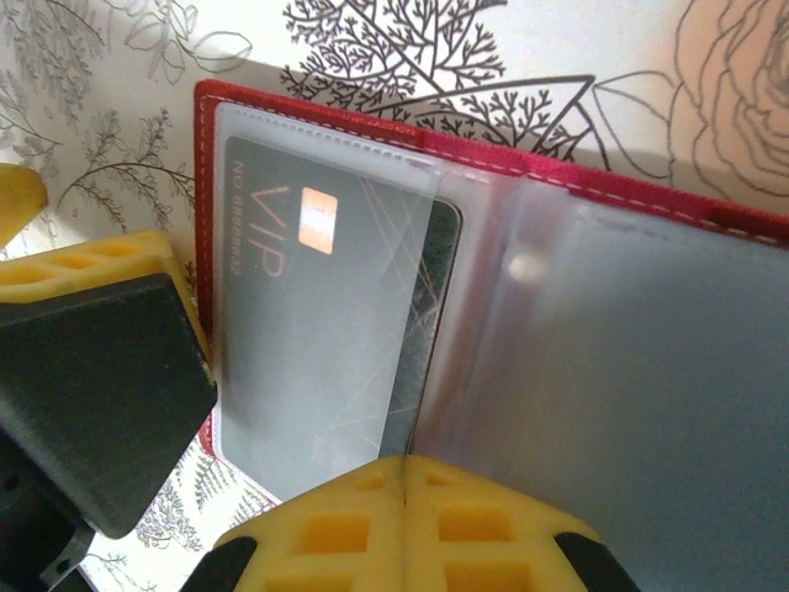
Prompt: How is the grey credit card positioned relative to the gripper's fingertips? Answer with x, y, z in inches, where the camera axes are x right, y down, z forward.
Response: (-0.5, -1.7, -0.1)

